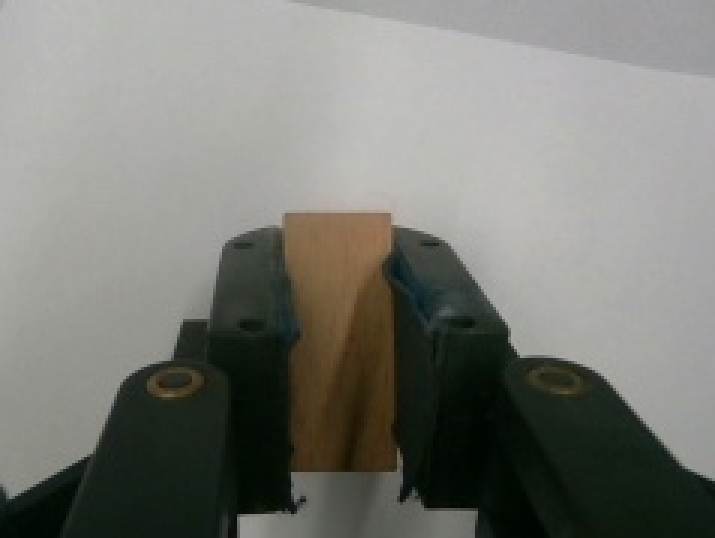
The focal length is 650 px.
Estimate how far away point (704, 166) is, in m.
0.11
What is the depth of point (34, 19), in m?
0.12
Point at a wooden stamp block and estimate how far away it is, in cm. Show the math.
Position in the image: (340, 335)
Edges: (337, 213), (342, 469)
Size in pixels = sqrt((342 - 337)^2 + (469 - 213)^2) = 256 px
True size ≈ 3.8 cm
Depth = focal length * true size / size in pixels = 650 * 3.8 / 256 = 9.6 cm
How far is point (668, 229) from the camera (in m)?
0.11
